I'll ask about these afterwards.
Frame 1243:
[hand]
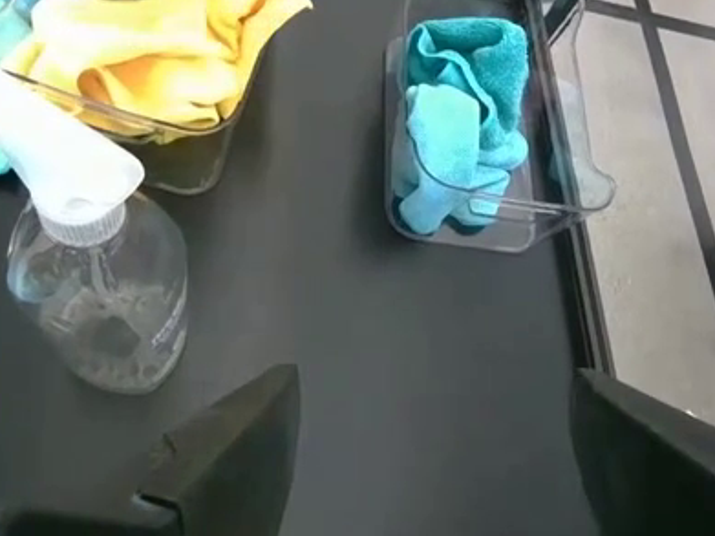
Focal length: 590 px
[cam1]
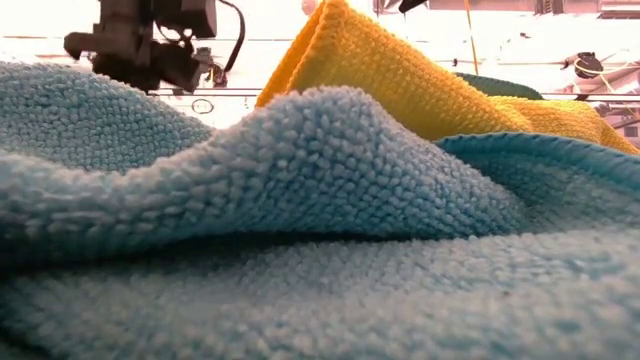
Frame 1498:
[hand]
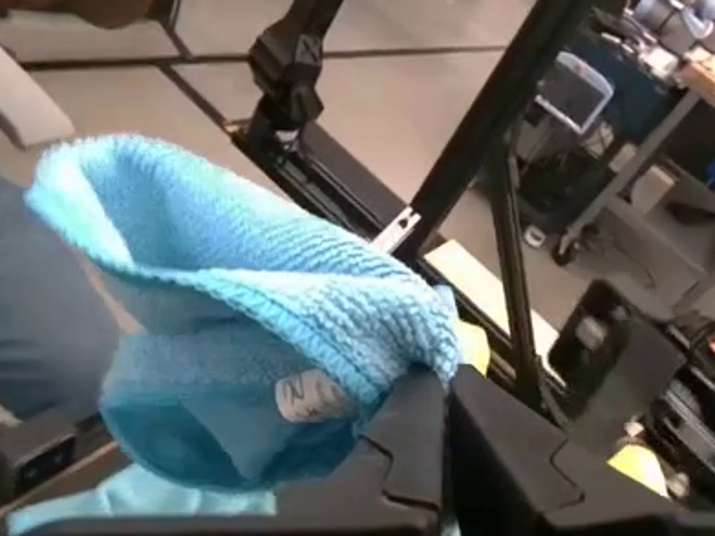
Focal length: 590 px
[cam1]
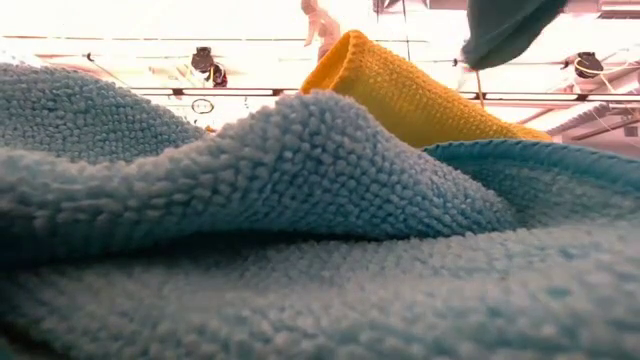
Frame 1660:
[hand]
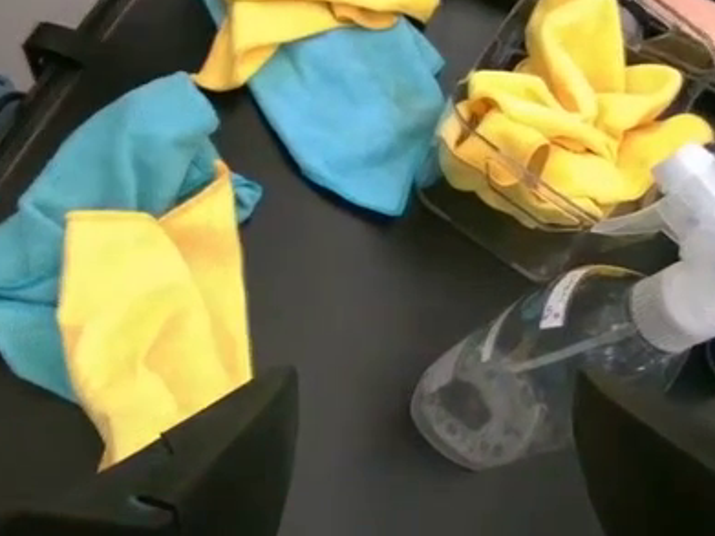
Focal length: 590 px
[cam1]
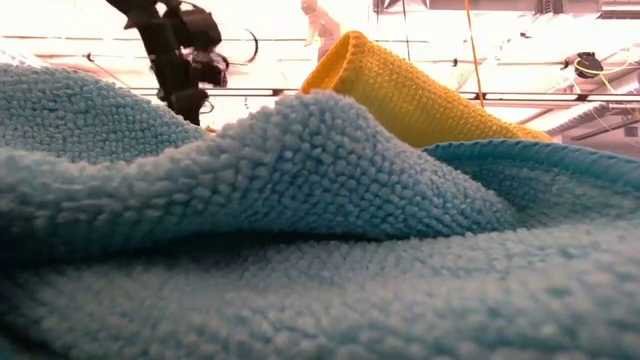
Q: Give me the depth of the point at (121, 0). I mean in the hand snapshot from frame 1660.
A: about 0.473m
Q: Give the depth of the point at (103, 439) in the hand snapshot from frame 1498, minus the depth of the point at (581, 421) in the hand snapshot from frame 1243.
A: 0.346m
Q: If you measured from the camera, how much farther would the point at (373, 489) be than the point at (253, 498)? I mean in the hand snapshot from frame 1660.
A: about 0.296m
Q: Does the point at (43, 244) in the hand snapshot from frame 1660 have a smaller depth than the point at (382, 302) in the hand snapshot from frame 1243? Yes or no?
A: yes
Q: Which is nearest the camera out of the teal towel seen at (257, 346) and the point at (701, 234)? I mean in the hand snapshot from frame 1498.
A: the teal towel seen at (257, 346)
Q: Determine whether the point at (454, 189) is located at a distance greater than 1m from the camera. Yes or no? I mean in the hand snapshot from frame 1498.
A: no
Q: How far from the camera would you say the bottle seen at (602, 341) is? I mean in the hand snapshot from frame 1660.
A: about 0.249m
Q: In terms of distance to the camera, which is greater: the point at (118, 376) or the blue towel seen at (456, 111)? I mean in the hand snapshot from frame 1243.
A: the blue towel seen at (456, 111)
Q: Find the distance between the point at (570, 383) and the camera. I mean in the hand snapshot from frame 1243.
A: about 0.508m
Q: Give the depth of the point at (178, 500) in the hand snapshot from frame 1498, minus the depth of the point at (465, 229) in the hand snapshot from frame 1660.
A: -0.073m
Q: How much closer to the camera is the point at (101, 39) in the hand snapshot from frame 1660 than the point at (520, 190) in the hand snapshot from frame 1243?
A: 0.118m
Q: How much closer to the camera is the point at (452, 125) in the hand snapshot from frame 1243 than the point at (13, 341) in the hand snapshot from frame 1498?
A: 0.299m
